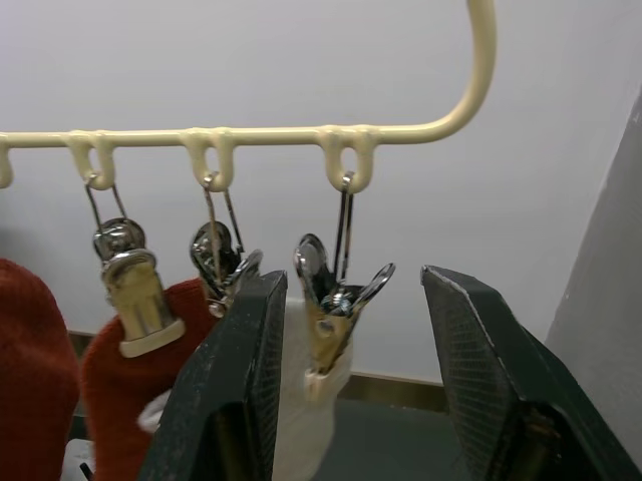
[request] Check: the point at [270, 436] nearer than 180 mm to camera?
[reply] yes
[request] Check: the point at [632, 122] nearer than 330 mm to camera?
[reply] no
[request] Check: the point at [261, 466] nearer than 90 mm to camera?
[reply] yes
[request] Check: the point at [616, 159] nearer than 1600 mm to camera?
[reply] yes
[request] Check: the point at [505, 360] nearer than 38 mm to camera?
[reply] no
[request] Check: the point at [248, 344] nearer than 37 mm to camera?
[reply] no
